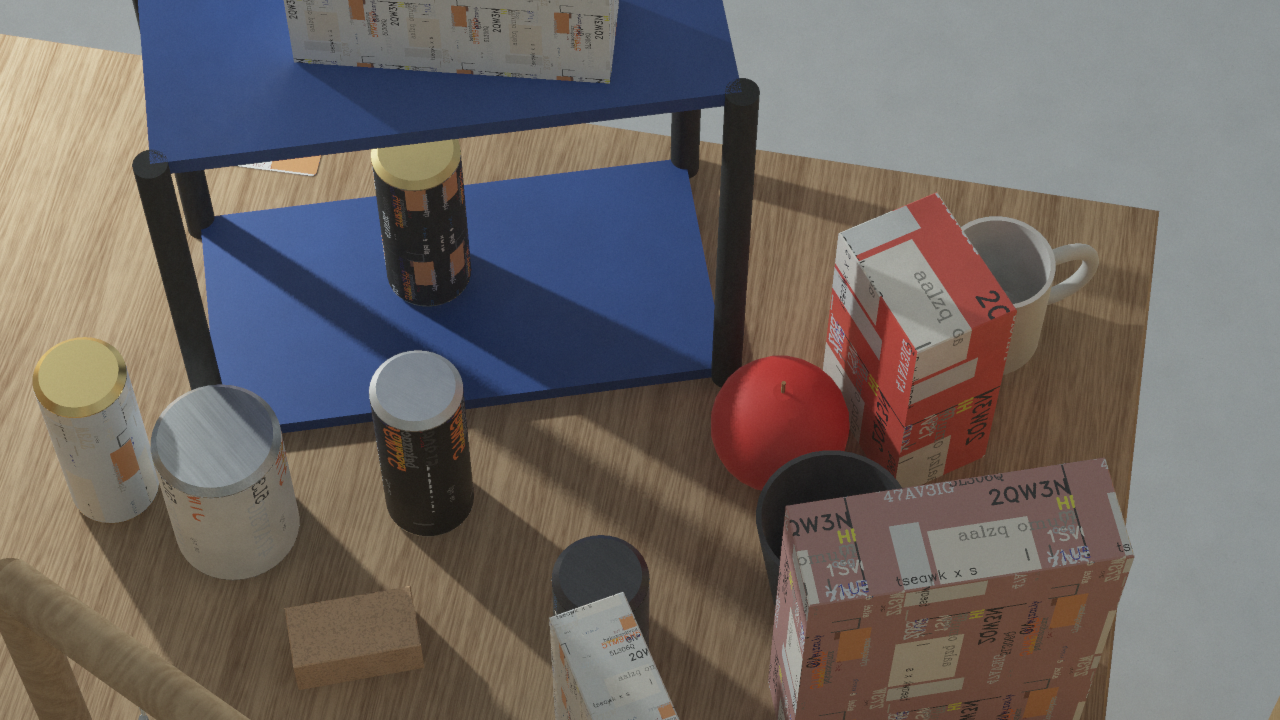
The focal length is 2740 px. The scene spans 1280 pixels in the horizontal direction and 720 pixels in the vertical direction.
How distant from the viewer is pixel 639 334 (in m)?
1.708

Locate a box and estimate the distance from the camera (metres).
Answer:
[917, 341], 1.522 metres

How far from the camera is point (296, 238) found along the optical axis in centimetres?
174.5

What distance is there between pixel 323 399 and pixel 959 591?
1.526 feet

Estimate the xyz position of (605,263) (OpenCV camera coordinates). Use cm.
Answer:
(-2.2, -6.1, 173.6)

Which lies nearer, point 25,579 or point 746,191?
point 25,579

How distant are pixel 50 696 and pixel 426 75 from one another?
1.276 ft

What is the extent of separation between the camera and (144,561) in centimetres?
163.6

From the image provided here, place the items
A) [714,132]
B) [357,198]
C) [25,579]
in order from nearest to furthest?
[25,579] → [357,198] → [714,132]

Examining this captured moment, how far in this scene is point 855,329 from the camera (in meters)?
1.600

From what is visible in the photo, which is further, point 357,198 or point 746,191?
point 357,198

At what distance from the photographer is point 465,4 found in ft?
4.635

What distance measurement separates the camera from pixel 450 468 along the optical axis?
158.2 cm

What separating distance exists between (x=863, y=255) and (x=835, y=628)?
0.799 feet

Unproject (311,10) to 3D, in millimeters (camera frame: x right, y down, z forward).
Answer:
(-171, -182, 1427)

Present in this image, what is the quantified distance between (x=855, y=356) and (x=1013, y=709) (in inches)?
8.99

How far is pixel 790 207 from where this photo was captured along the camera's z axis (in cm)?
177.2

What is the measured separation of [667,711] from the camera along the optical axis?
137.8 cm
